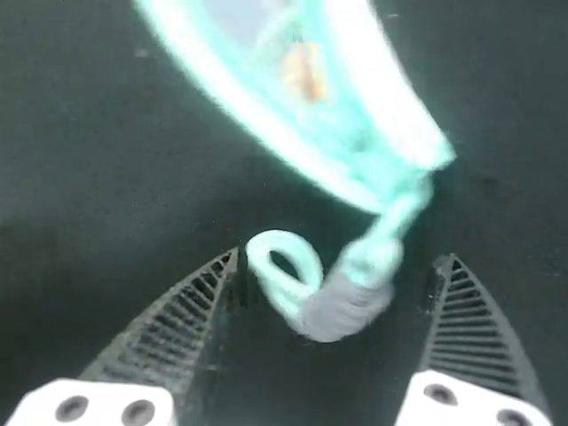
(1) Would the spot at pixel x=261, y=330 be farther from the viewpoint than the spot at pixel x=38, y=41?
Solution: no
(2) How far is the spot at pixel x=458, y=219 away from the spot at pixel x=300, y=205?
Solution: roughly 9.7 cm
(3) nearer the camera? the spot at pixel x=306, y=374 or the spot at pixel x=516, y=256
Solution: the spot at pixel x=306, y=374
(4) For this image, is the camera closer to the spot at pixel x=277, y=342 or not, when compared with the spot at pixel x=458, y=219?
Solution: yes
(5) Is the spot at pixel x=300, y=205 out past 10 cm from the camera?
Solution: yes
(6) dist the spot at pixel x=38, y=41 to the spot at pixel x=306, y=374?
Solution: roughly 25.8 cm
